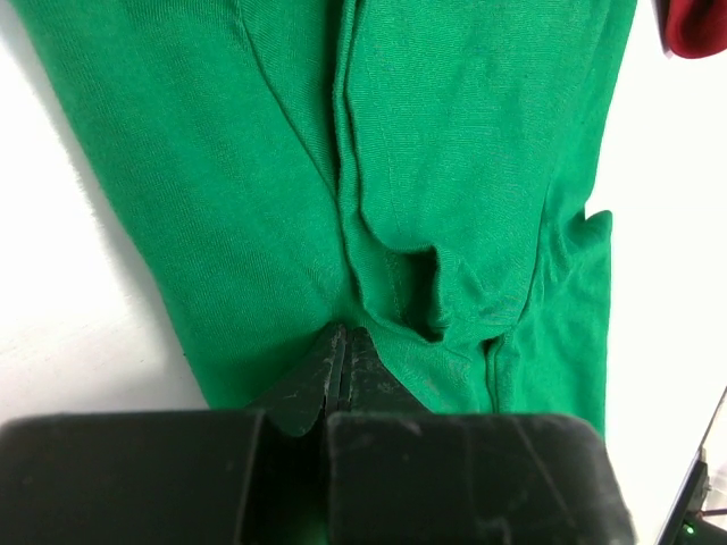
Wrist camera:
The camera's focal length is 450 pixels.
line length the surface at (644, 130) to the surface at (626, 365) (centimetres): 16.5
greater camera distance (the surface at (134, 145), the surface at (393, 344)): surface at (393, 344)
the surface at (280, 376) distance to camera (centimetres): 12.8
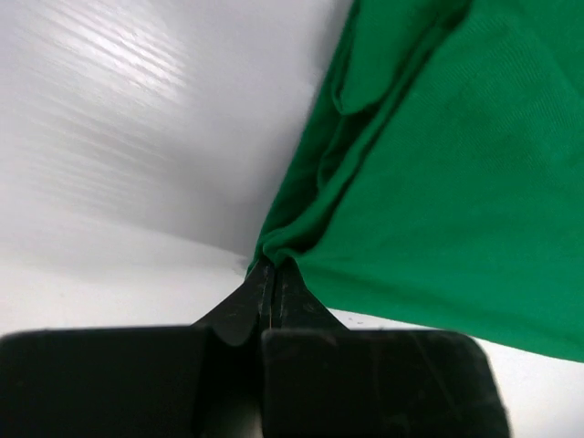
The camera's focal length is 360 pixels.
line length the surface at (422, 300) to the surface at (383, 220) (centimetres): 6.7
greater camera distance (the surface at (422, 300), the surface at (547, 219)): surface at (422, 300)
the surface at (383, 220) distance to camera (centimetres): 14.0
